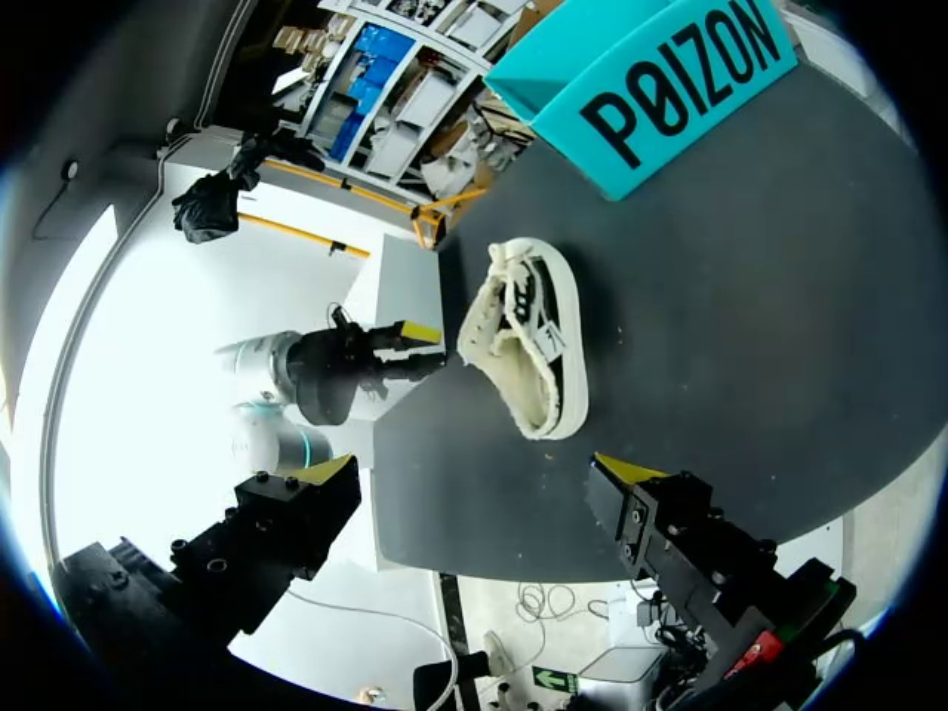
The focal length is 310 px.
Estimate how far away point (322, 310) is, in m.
1.667
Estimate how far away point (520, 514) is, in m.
0.346
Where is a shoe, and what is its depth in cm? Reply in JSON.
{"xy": [522, 332], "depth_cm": 29.6}
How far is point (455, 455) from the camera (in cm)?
48.3
